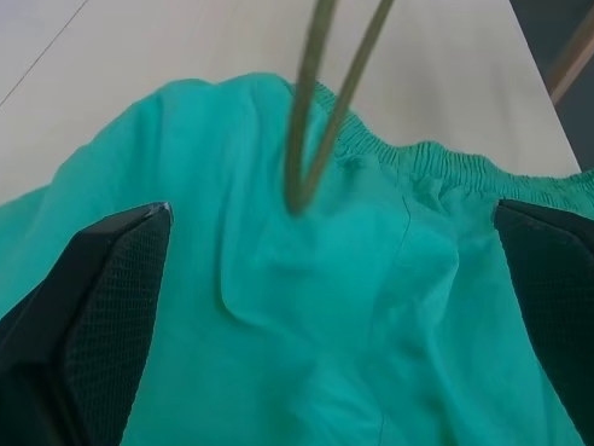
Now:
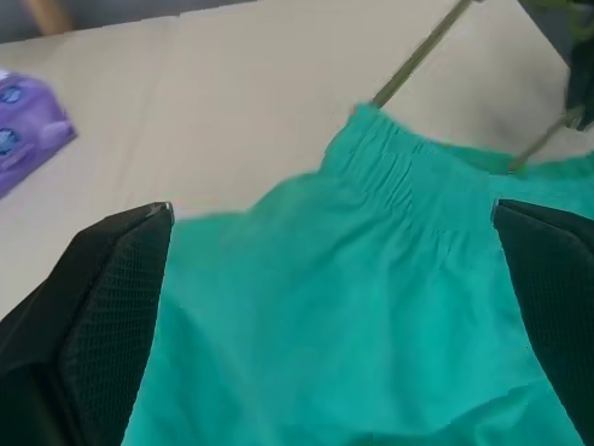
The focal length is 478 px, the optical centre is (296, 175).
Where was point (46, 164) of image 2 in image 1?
out of view
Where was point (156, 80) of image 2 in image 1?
out of view
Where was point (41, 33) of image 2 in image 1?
out of view
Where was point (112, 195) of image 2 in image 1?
[54, 31]
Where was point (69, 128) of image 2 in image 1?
out of view
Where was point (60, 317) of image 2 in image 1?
on the gripper
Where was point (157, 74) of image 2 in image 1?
out of view
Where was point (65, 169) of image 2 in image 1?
out of view
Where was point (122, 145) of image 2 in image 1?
out of view
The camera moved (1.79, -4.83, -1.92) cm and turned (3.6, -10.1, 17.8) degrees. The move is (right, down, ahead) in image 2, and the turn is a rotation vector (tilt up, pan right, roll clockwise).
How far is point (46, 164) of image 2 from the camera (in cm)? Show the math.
Same point in image 1: out of view, so can't triangulate
Depth ≈ 42.7 cm
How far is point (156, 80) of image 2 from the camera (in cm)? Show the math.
Same point in image 1: out of view, so can't triangulate
Depth ≈ 50.5 cm
